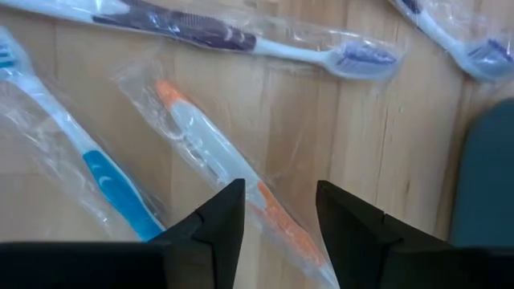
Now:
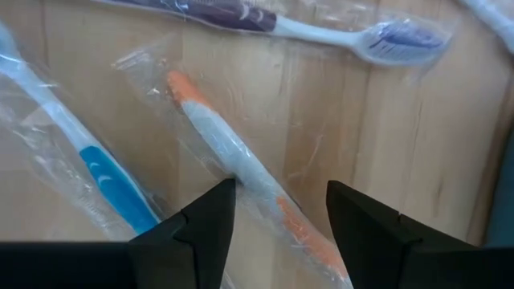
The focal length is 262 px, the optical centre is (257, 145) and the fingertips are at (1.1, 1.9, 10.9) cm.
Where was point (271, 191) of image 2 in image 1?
[258, 190]
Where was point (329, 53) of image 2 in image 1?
[303, 69]
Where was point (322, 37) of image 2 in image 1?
[296, 55]
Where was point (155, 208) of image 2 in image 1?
[150, 206]
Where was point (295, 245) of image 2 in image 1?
[279, 238]
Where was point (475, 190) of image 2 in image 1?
[438, 188]
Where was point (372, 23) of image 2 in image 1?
[337, 44]
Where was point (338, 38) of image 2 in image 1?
[310, 56]
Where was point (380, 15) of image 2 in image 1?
[342, 37]
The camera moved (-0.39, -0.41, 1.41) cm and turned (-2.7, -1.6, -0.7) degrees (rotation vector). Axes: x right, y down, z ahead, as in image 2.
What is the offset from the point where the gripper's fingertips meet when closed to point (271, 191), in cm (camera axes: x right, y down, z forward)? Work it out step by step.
Same point in image 1: (258, 190)
Lens distortion: small
With the camera's turn undone = (258, 190) rotated by (2.7, 1.6, 0.7) degrees = (265, 177)
Disparity in y = 177 - 191 = -14 px
Pixels from centre = 177 - 145 = 32 px
Depth = (focal length * move down - pixels from centre * move ahead) / disparity = (262 * (-0.41) - 32 * 1.41) / (-14) = (-107.42 - 45.12) / (-14) = -152.54 / (-14) = 10.9 cm
Right of the camera = (x - centre x) * depth / focal length = (271 - 257) * 10.9 / 262 = 0.6 cm
Down from the camera = (y - centre y) * depth / focal length = (191 - 145) * 10.9 / 262 = 1.9 cm
From the fingertips = (right, down, depth) - fingertips = (0.6, 1.9, 10.9) - (1.1, 1.9, 10.9) = (-0.5, 0.0, 0.0) cm
Is that point where the fingertips would close? yes
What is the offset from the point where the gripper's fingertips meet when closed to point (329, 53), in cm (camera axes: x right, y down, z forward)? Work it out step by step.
Same point in image 1: (303, 69)
Lens distortion: small
With the camera's turn undone = (303, 69) rotated by (2.7, 1.6, 0.7) degrees = (312, 56)
Disparity in x = 312 - 329 = -17 px
Pixels from centre = 312 - 257 = 55 px
Depth = (focal length * move right - pixels from centre * move ahead) / disparity = (262 * (-0.39) - 55 * 1.41) / (-17) = (-102.18 - 77.55) / (-17) = -179.73 / (-17) = 10.6 cm
Right of the camera = (x - centre x) * depth / focal length = (329 - 257) * 10.6 / 262 = 2.9 cm
Down from the camera = (y - centre y) * depth / focal length = (53 - 145) * 10.6 / 262 = -3.7 cm
From the fingertips = (right, down, depth) - fingertips = (2.9, -3.7, 10.6) - (1.1, 1.9, 10.9) = (1.8, -5.6, -0.3) cm
Is that point where the fingertips would close? no
